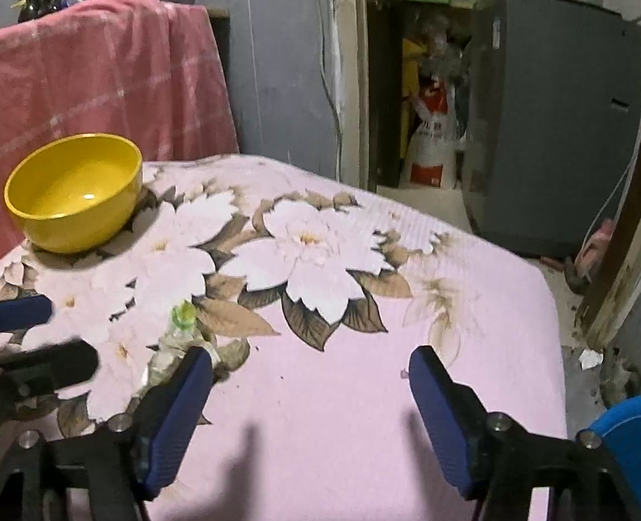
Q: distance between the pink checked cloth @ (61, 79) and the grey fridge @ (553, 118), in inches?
Approximately 42.3in.
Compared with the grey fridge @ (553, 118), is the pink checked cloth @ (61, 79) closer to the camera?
Yep.
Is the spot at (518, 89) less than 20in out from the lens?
Nope.
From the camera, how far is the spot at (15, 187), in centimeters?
Approximately 21.8cm.
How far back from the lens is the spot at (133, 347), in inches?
Approximately 7.3in.
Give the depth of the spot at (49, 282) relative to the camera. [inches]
Approximately 8.5in.
